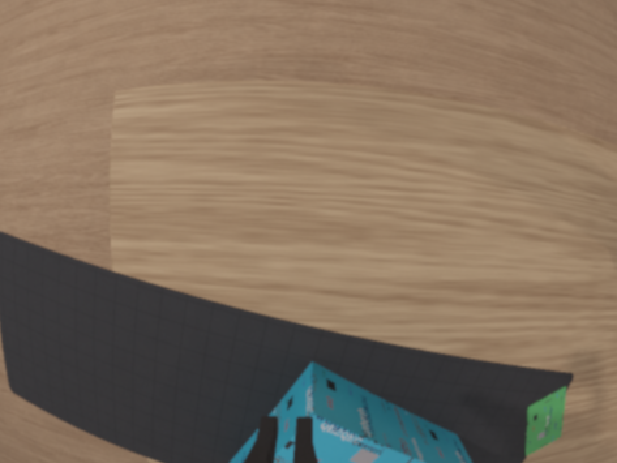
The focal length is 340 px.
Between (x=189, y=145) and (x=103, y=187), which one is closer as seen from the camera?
(x=189, y=145)

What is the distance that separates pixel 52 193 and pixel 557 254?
4.103 feet

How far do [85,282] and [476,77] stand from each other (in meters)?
1.044

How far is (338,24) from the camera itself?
83.6cm

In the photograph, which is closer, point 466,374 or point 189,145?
point 189,145

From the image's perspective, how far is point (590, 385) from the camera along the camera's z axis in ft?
0.882

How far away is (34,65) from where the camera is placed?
0.830 m

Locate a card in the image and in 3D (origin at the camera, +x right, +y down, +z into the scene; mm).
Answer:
(545, 421), at (267, 207, 272)

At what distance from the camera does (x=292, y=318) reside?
0.254 m

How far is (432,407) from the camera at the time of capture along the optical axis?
0.871ft

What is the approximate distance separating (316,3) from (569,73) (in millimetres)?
871

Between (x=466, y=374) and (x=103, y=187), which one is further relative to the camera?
(x=103, y=187)

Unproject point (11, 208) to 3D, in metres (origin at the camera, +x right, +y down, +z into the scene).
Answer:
(-1.071, -0.108, 0.897)

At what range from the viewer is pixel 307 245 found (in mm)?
247

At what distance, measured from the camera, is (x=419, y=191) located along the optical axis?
24.1 centimetres

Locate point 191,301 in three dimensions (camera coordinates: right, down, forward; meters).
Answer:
(-0.092, 0.054, 0.251)

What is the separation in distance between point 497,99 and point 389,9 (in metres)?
0.412

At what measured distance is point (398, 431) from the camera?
0.732ft
